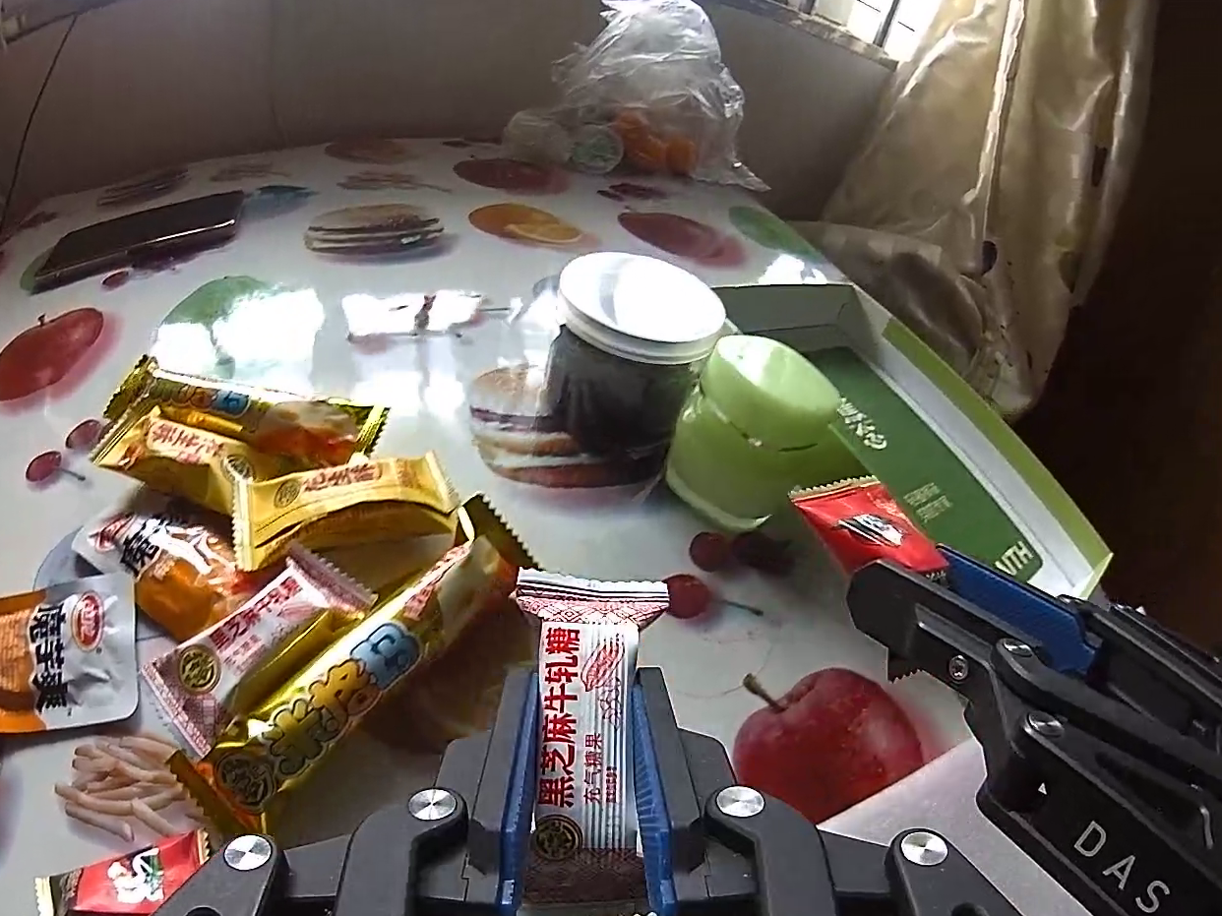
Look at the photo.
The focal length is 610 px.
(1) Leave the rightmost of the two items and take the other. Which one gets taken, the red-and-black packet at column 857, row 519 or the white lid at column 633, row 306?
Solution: The white lid.
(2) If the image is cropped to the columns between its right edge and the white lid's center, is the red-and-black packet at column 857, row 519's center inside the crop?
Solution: Yes.
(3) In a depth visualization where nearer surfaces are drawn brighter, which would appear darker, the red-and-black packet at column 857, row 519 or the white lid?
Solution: The white lid.
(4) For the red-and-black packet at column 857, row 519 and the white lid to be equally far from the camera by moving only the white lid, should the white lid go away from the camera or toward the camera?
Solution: Toward the camera.
